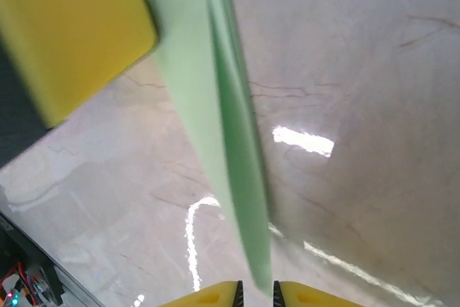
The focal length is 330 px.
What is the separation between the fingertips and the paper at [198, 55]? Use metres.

0.071 metres away.

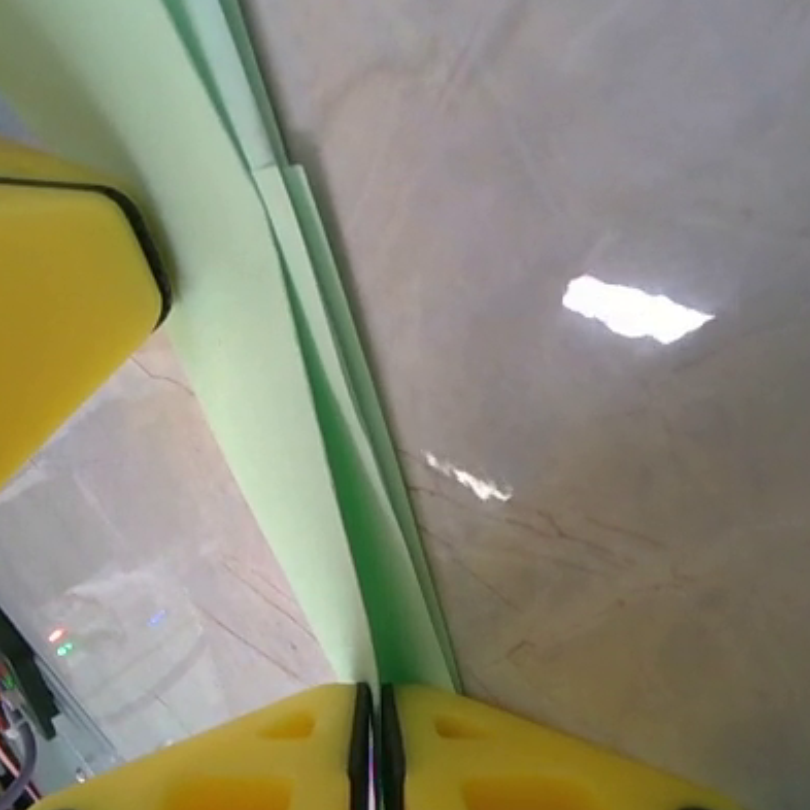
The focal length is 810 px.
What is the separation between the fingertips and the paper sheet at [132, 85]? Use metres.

0.072 metres away.

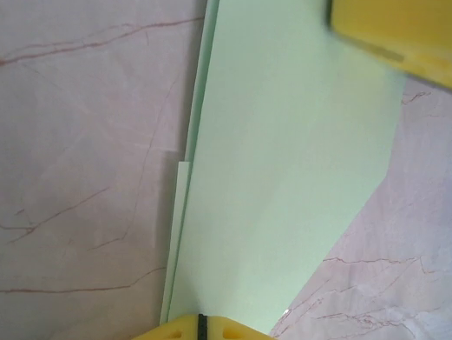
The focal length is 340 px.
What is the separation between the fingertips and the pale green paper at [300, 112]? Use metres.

0.070 metres away.

